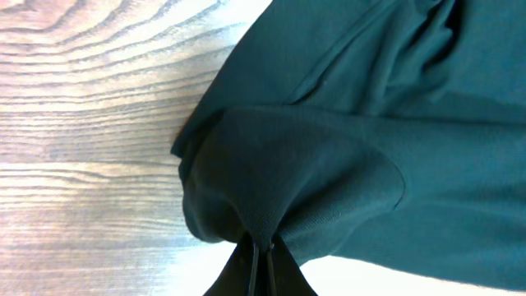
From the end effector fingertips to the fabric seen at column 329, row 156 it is 13 centimetres.
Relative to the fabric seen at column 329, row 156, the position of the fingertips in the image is lower.
